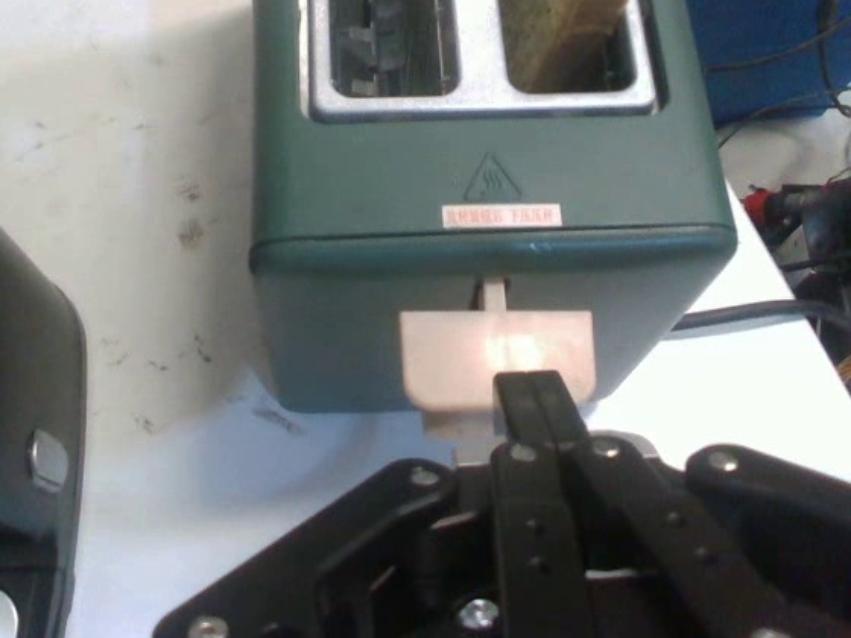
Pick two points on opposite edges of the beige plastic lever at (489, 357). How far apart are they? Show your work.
Real size ≈ 5.2 cm
Opposite edges: (405, 388), (592, 320)
Size in the image = √((592 − 405)² + (388 − 320)²) = 199 px
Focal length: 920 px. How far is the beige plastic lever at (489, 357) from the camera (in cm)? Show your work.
Distance from the camera = focal length × real size / size in the image = 920 × 5.2 / 199 = 24.0 cm
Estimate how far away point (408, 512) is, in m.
0.128
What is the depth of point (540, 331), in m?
0.236
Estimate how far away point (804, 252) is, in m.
0.711
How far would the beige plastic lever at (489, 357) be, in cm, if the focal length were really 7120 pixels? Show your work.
Distance from the camera = focal length × real size / size in the image = 7120 × 5.2 / 199 = 186.1 cm
